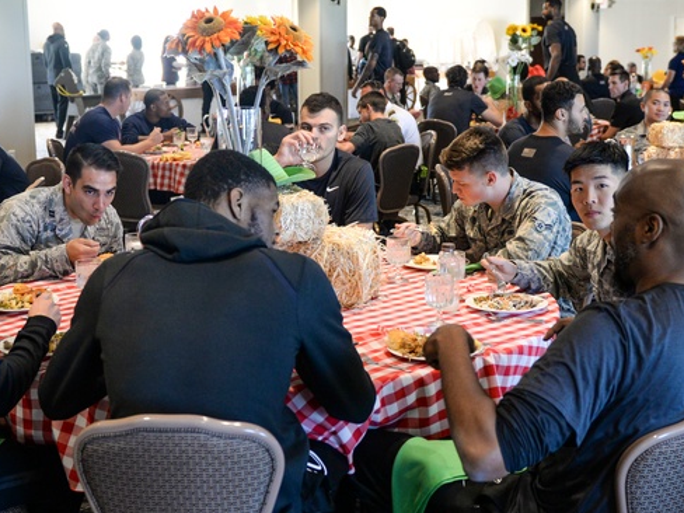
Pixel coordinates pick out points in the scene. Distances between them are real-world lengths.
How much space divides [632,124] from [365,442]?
7871mm

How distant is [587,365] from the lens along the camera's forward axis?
2.06 meters

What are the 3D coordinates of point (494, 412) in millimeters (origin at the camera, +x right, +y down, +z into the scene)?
(276, 284, 2080)

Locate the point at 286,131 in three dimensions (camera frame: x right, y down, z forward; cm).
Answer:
(-39, -86, 800)

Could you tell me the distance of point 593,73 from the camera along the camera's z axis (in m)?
13.3

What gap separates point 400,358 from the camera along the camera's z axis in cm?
285

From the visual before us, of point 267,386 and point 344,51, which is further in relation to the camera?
point 344,51

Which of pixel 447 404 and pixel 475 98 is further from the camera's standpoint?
pixel 475 98

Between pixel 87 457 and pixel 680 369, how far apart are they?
1.11 metres

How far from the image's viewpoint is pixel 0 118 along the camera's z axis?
38.1 ft

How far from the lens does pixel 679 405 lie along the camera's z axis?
7.07 ft

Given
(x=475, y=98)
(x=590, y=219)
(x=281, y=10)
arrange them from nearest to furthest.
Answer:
(x=590, y=219), (x=475, y=98), (x=281, y=10)

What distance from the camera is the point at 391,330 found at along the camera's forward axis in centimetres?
309

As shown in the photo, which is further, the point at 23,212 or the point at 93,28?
the point at 93,28

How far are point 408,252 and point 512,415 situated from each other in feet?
6.03

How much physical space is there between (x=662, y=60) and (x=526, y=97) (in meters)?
19.8

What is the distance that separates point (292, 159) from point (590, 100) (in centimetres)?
784

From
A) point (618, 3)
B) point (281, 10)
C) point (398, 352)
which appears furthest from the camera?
point (618, 3)

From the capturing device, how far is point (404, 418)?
2.86 meters

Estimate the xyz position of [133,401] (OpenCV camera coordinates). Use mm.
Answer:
(-404, 281, 2197)

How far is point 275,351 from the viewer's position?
2.26m

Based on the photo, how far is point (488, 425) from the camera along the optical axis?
206cm

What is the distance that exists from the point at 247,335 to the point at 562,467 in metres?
0.67
